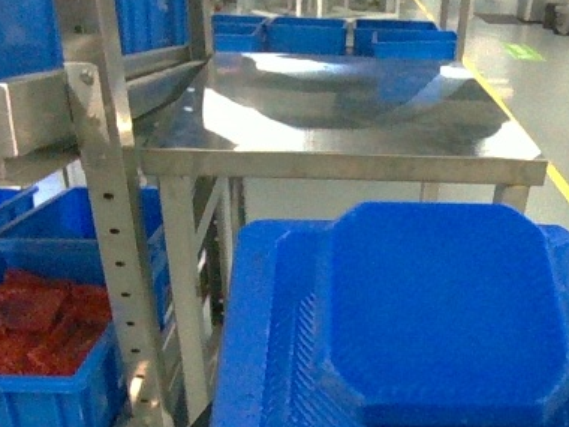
<question>How far back from the lens is point x=369, y=87?</question>
<answer>about 1.141m</answer>
<question>How far is point x=141, y=138 to point x=168, y=354?</question>
<answer>about 0.430m</answer>
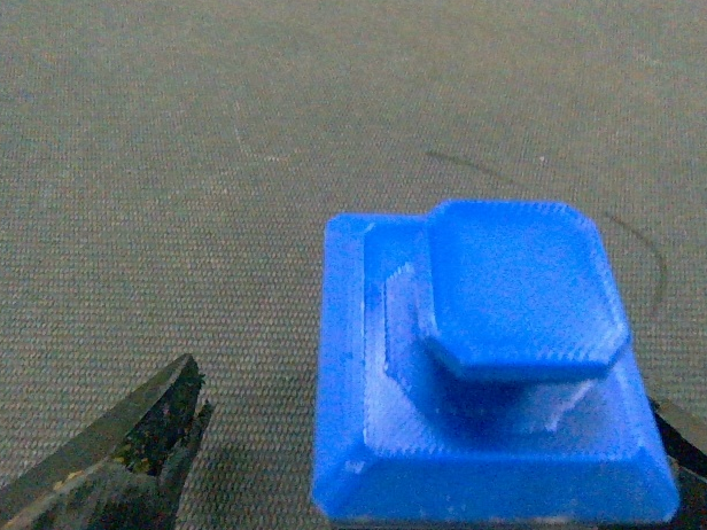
<question>How far back from the lens is point x=683, y=82?</question>
<answer>about 0.222m</answer>
<question>How far is point x=310, y=513 to point x=54, y=134?</question>
<answer>about 0.177m</answer>
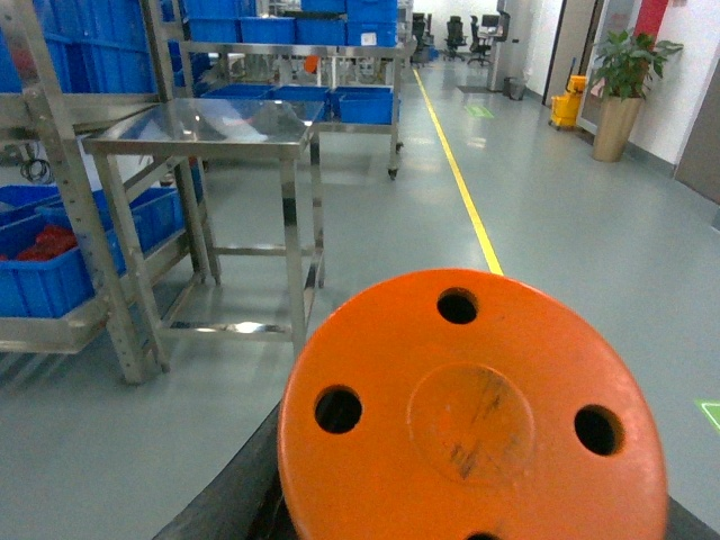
<question>How far back from the lens is point x=431, y=277?</question>
<answer>about 0.087m</answer>
<question>How far is point x=62, y=323 to point x=431, y=277?</question>
<answer>about 1.354m</answer>
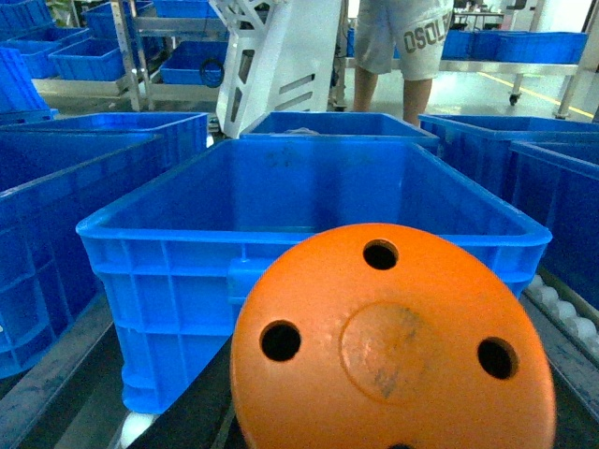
<question>How far back from the lens is point x=69, y=395?</question>
<answer>about 0.313m</answer>
<question>How far is point x=237, y=283 to point x=146, y=293?</question>
<answer>about 0.072m</answer>
